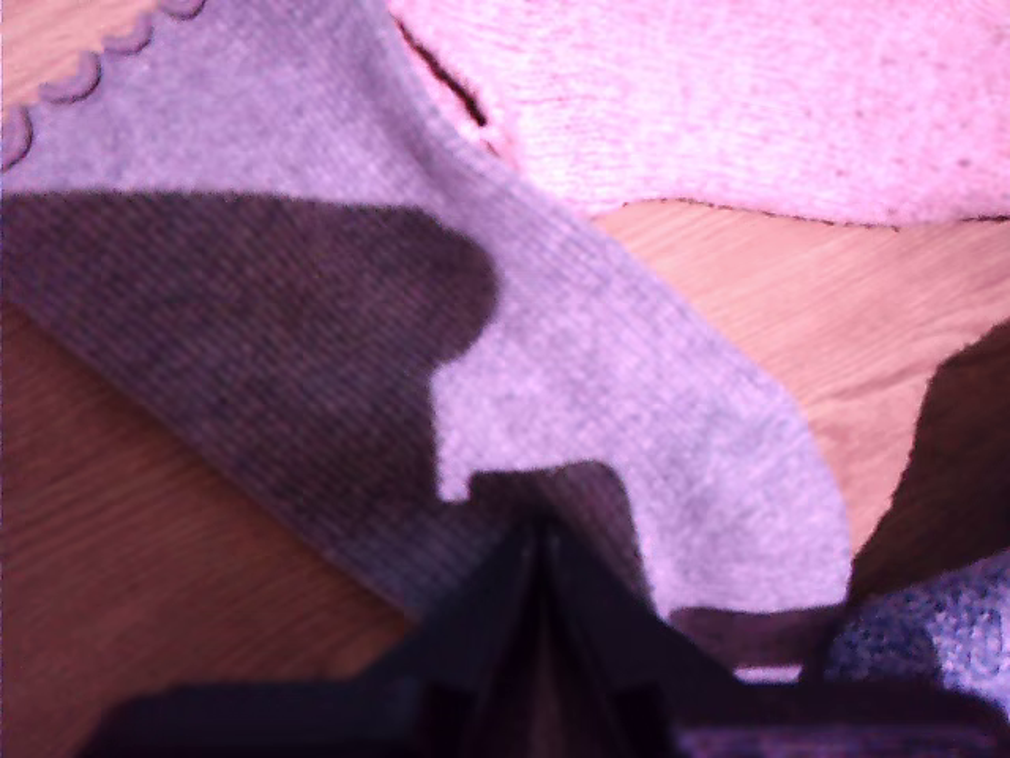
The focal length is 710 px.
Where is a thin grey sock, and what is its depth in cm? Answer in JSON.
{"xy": [632, 363], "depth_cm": 13.2}
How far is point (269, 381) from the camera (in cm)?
12.3
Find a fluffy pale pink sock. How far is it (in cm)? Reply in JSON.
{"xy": [758, 95], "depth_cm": 15.1}
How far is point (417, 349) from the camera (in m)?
0.129
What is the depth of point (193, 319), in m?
0.122
